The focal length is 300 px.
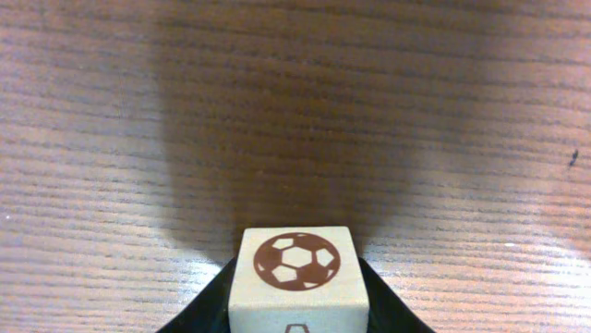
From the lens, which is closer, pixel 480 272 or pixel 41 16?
pixel 41 16

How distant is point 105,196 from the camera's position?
0.083m

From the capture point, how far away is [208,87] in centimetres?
7.4

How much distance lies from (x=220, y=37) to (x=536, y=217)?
4.21 inches

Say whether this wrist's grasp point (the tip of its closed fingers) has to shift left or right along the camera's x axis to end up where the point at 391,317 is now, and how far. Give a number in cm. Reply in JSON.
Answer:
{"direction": "right", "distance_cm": 1.9}

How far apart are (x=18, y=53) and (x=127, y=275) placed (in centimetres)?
6.7

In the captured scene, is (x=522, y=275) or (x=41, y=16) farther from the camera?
(x=522, y=275)

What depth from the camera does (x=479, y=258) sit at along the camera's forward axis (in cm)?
9.9

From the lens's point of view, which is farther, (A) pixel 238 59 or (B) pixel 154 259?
(B) pixel 154 259

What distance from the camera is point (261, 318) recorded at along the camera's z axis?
0.065 metres

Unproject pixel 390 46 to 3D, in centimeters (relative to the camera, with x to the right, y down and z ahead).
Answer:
(2.2, -2.9, 7.2)

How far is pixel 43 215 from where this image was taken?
0.085 meters

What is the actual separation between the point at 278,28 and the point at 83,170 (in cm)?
6.4

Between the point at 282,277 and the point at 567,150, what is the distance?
0.288 feet

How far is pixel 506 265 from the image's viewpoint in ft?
0.331

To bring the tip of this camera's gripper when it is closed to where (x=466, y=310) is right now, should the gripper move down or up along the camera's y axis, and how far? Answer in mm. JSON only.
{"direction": "down", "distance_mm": 19}

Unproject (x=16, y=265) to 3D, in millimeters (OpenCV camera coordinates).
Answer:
(-86, 30, 91)

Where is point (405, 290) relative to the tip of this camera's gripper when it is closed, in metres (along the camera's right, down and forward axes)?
(0.038, 0.009, 0.008)

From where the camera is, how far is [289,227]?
0.090 meters

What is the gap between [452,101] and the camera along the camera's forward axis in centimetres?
7.8

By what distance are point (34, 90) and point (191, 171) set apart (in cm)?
4.1

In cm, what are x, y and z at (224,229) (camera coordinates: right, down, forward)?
(-2.2, 1.9, 9.0)

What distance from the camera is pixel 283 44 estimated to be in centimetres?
7.1

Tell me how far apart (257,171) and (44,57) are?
0.056 m

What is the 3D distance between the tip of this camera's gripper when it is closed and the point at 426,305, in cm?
5.0
